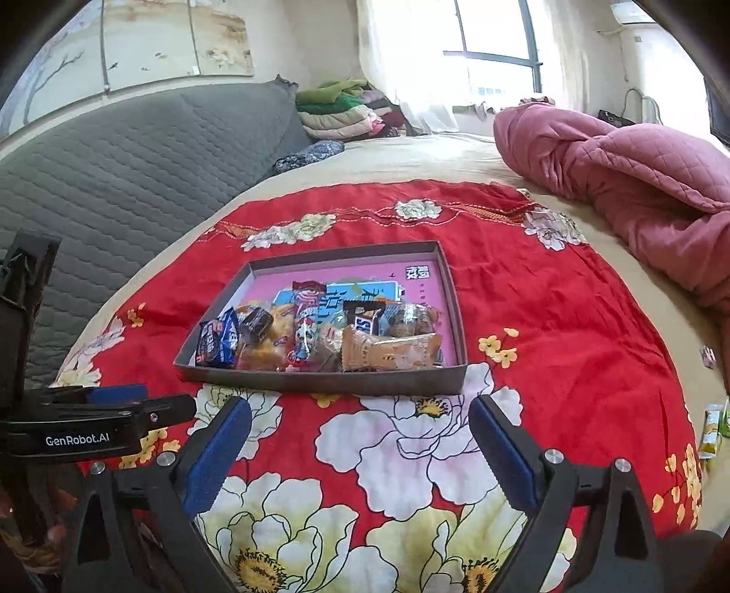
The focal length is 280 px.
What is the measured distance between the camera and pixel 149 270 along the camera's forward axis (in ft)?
1.875

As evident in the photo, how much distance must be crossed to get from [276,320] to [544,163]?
28.33 inches

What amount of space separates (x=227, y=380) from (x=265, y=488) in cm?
11.8

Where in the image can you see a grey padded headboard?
(114, 174)

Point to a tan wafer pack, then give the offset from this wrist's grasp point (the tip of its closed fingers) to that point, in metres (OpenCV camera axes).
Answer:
(393,349), offset (0.023, -0.014, 0.082)

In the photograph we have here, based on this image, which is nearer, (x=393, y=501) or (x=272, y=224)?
(x=393, y=501)

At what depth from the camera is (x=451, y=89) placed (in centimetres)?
192.5

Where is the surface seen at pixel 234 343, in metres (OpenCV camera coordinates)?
(-0.130, 0.024, 0.266)

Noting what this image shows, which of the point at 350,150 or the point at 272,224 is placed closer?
the point at 272,224

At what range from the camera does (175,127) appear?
0.662 m

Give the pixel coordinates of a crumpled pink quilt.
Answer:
(639,183)

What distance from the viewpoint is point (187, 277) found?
480 millimetres

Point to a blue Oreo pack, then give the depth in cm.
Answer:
(219, 340), 26.3 cm

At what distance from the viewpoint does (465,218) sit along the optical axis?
0.458 meters

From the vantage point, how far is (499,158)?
0.865 meters

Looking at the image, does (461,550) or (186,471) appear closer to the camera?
(186,471)

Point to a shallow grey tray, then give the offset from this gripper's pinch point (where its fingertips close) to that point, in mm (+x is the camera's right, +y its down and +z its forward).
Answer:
(320, 381), offset (-37, 16, 104)

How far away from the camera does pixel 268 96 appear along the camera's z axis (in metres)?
1.185

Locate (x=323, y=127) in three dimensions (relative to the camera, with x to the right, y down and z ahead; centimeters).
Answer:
(-26.1, -130.9, 157.9)

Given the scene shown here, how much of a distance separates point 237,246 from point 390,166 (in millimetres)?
616

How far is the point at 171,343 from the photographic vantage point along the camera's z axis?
34.4 cm

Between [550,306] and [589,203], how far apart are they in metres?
0.523
